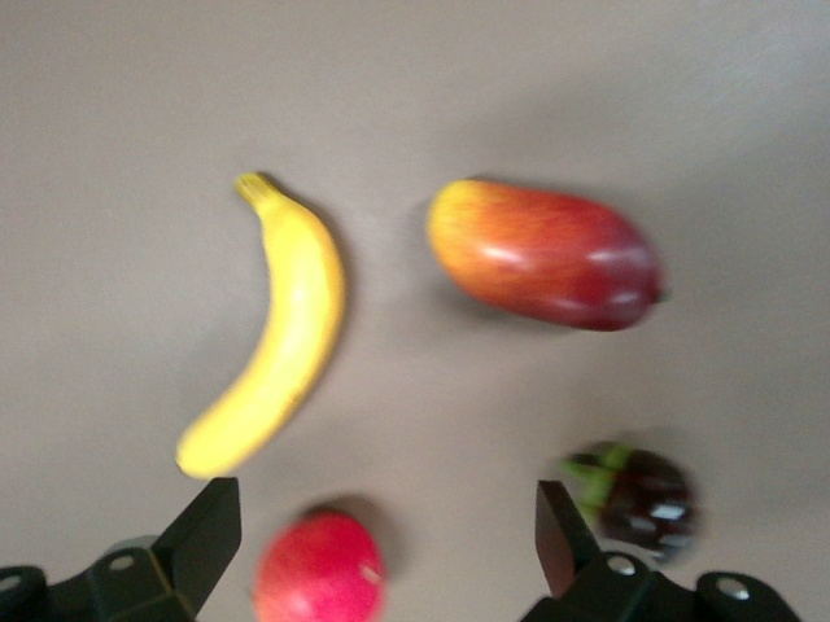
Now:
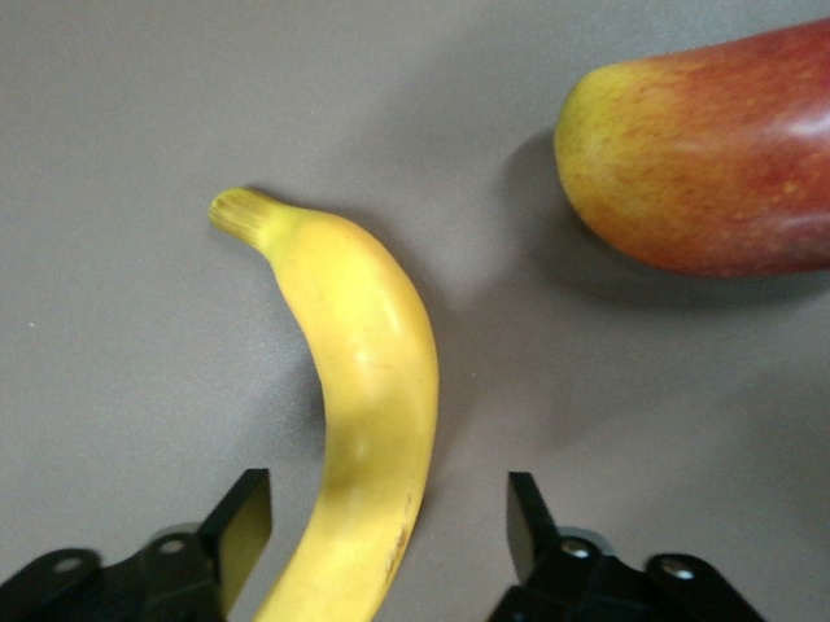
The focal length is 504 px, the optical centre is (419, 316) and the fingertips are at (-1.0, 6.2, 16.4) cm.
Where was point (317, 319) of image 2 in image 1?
[279, 266]
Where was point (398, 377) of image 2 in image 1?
[315, 311]
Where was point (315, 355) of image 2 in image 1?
[273, 286]
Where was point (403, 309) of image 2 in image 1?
[328, 275]
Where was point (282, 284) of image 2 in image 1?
[265, 240]
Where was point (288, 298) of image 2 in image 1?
[266, 250]
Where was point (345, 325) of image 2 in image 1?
[293, 275]
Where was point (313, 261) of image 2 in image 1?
[286, 234]
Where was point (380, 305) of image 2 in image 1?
[315, 269]
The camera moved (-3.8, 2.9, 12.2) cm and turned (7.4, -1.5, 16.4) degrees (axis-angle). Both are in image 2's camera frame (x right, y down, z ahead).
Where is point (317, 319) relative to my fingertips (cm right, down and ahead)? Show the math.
Same point in image 1: (279, 266)
Lens distortion: small
With the camera's turn undone = (279, 266) rotated by (-7.4, 1.5, -16.4) degrees = (294, 370)
Shift in y = 370 - 319 = 51 px
Pixels from centre = 370 - 316 = 54 px
Depth = (focal length * move down - pixels from centre * move ahead) / shift = (504 * 2.9 - 54 * 12.2) / 51 = (1461.6 - 658.8) / 51 = 802.8 / 51 = 15.7 cm
Right of the camera = (x - centre x) * depth / focal length = (317 - 419) * 15.7 / 504 = -3.2 cm
Down from the camera = (y - centre y) * depth / focal length = (319 - 316) * 15.7 / 504 = 0.1 cm
Offset = (right, down, depth) - fingertips = (-3.2, 0.1, 15.7) - (-1.0, 6.2, 16.4) = (-2.2, -6.1, -0.7) cm
Between the fingers? no
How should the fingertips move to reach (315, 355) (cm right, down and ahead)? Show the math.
Same point in image 1: (273, 286)
Lens distortion: small
With the camera's turn undone = (273, 286) rotated by (-7.4, 1.5, -16.4) degrees = (293, 391)
Shift in y = 391 - 355 = 36 px
Pixels from centre = 391 - 316 = 75 px
Depth = (focal length * move down - pixels from centre * move ahead) / shift = (504 * 2.9 - 75 * 12.2) / 36 = (1461.6 - 915) / 36 = 546.6 / 36 = 15.2 cm
Right of the camera = (x - centre x) * depth / focal length = (315 - 419) * 15.2 / 504 = -3.1 cm
Down from the camera = (y - centre y) * depth / focal length = (355 - 316) * 15.2 / 504 = 1.2 cm
Offset = (right, down, depth) - fingertips = (-3.1, 1.2, 15.2) - (-1.0, 6.2, 16.4) = (-2.1, -5.0, -1.2) cm
Between the fingers? no
